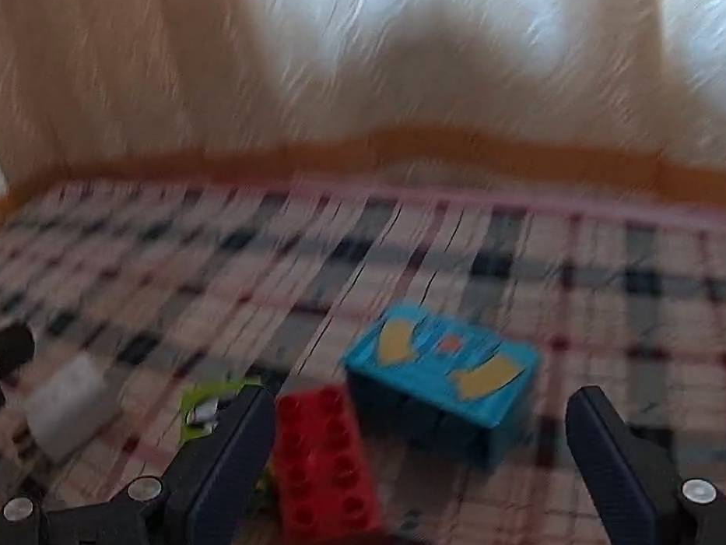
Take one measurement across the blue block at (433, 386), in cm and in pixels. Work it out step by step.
Actual size ≈ 4.8 cm
Endpoints: (415, 442), (457, 319)
Size in the image = √((457 − 415)² + (442 − 319)²) = 130 px
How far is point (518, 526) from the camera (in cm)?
13.9
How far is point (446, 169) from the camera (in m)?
0.342
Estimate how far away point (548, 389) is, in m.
0.186
